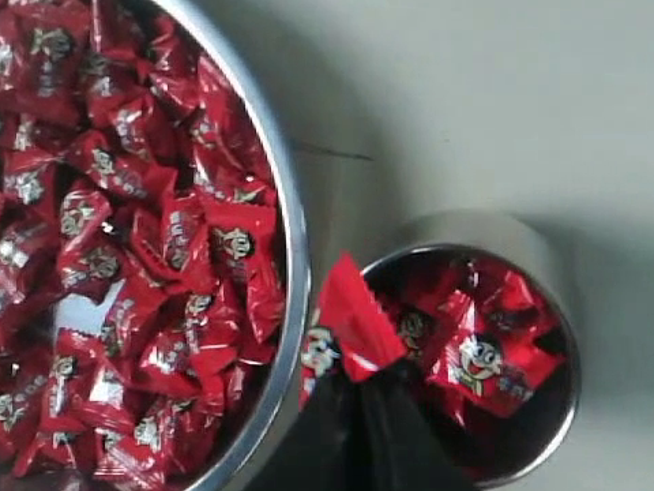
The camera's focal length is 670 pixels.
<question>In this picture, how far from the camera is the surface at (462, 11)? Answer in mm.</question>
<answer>230 millimetres</answer>
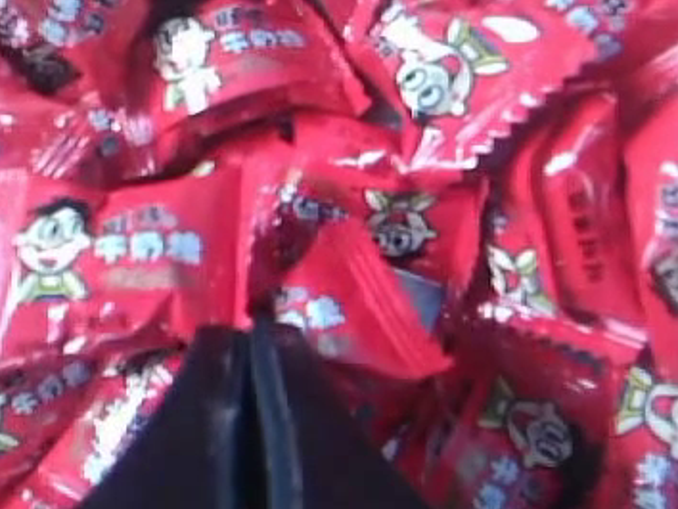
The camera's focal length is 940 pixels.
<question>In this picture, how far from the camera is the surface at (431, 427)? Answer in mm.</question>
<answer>145 millimetres</answer>
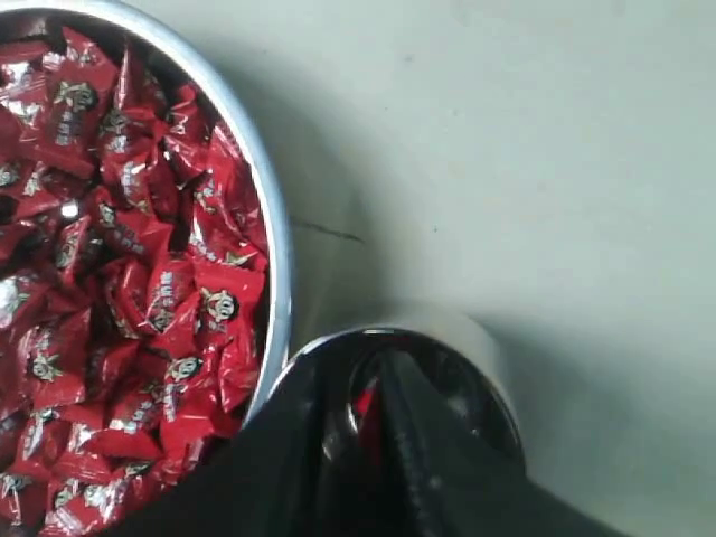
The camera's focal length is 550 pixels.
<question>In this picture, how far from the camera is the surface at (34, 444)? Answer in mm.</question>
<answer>225 millimetres</answer>
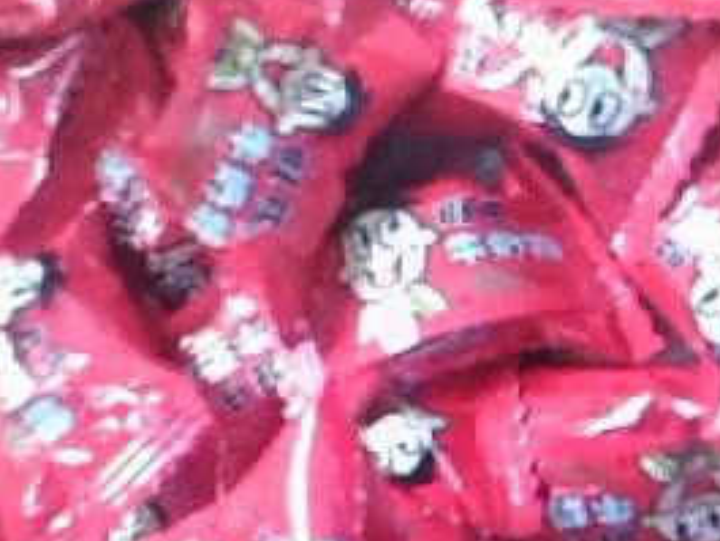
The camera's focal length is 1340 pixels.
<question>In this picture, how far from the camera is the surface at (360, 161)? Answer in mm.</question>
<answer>142 millimetres</answer>
